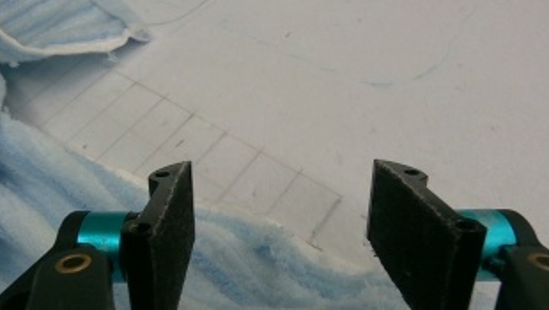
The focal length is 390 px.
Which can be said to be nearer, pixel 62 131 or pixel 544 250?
pixel 544 250

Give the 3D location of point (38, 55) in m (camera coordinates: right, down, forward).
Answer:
(-0.115, -0.048, 0.179)

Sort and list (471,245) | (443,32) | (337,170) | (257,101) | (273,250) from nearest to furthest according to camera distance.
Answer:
1. (471,245)
2. (273,250)
3. (337,170)
4. (257,101)
5. (443,32)

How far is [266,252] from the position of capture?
0.138 meters

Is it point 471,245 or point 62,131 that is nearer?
point 471,245

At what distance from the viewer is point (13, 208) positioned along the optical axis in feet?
0.439

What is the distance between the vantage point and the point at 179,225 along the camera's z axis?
0.285 ft

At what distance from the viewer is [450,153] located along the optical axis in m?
0.165

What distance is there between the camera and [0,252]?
122 mm

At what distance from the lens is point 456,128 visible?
0.567 ft

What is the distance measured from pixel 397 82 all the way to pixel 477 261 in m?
0.131

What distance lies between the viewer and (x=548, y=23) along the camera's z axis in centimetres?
21.2

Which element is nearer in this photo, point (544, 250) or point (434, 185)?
point (544, 250)

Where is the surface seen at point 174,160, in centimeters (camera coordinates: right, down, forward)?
(-4.4, 0.2, 16.4)

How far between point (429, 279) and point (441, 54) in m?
0.152

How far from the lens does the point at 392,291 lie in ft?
0.361

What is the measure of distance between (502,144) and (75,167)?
178 mm

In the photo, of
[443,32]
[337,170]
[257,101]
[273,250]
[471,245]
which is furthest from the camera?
[443,32]

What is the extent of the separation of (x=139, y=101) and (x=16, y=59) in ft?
0.200

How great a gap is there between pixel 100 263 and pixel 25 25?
21.8cm

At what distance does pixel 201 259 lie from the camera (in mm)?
132

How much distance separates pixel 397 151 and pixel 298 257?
0.211 feet

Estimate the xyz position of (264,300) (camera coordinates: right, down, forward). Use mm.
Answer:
(-3, 49, 127)
